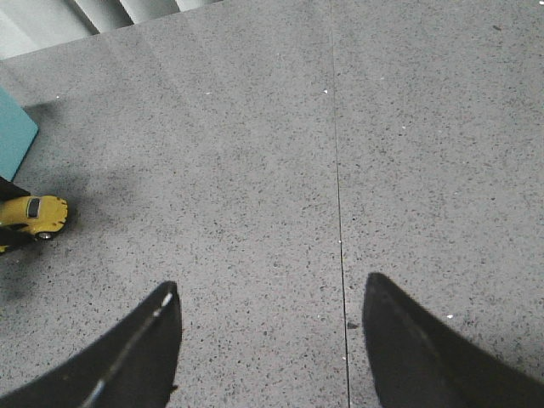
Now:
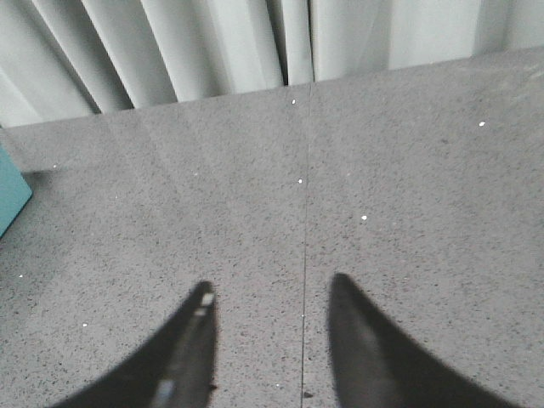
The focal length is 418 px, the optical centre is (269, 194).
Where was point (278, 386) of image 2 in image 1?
[319, 317]
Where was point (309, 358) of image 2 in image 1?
[351, 286]
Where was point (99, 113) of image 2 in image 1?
[96, 33]
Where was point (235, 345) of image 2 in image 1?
[268, 276]
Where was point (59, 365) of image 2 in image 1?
[90, 304]
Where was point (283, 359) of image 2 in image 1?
[322, 288]
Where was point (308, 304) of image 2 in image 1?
[344, 229]
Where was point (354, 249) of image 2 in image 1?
[393, 164]
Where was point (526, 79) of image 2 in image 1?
out of view
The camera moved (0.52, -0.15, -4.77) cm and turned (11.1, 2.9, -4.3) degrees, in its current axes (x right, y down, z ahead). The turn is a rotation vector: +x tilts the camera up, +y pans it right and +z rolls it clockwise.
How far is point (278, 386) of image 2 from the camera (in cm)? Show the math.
Match in image 1: (319, 317)
Lens distortion: small
Corrected for the turn = (319, 317) rotated by (-11.1, -2.9, 4.3) degrees = (288, 414)
Parallax in y = 414 - 386 = 28 px
Pixels from centre = 414 - 194 = 220 px
Depth = (focal length × move down - pixels from centre × move ahead) / parallax = (418 × (-0.15) - 220 × (-4.77)) / 28 = (-62.7 - (-1049.4)) / 28 = 986.7 / 28 = 35.2 cm
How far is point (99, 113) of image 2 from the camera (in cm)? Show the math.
Match in image 1: (96, 33)
Lens distortion: small
Corrected for the turn = (96, 33) rotated by (-11.1, -2.9, 4.3) degrees = (90, 106)
Parallax in x = 90 - 99 = -9 px, too small to triangulate
Estimated depth ≈ 77.1 cm
